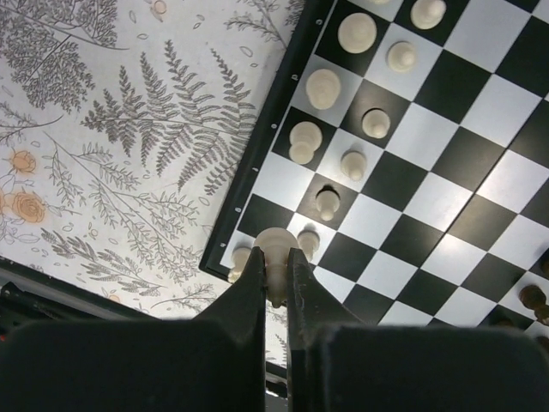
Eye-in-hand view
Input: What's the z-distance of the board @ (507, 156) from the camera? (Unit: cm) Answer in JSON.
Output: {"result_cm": 22.0}
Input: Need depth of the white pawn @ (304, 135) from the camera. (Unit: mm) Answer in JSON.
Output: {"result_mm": 222}
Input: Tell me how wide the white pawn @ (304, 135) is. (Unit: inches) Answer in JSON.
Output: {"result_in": 0.7}
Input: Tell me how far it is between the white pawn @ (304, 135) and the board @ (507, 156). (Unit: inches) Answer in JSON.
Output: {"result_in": 4.8}
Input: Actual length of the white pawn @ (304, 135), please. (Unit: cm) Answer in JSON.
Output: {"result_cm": 2.6}
